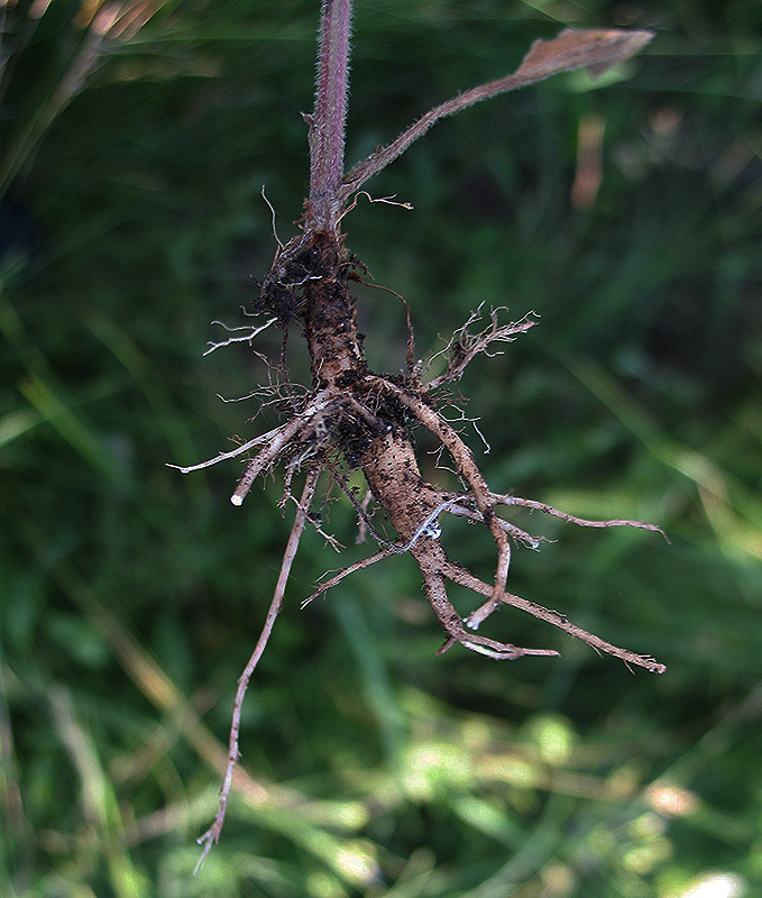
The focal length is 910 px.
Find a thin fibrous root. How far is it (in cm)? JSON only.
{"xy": [254, 659], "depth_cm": 15.0}
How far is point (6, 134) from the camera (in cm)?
21.4
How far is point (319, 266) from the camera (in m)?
0.16
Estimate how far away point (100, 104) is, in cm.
21.7
